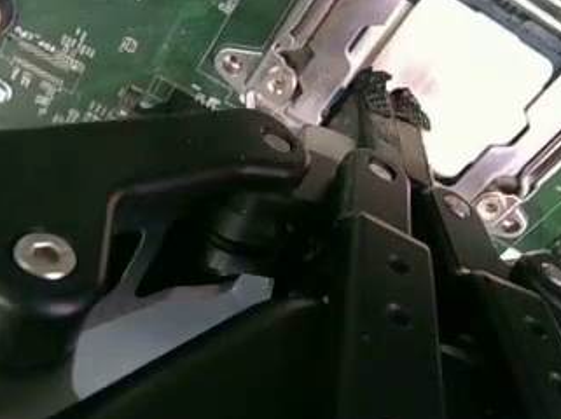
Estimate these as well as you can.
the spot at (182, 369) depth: 0.07 m.
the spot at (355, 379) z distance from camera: 0.07 m.
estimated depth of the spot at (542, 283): 0.11 m.
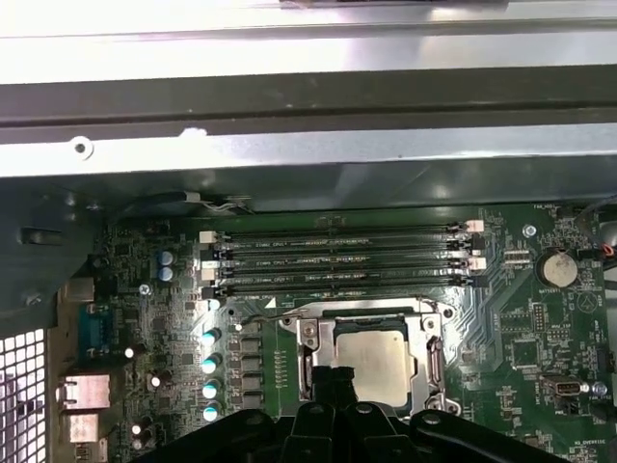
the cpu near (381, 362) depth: 0.21 m.
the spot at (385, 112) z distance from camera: 0.08 m.
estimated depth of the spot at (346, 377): 0.14 m.
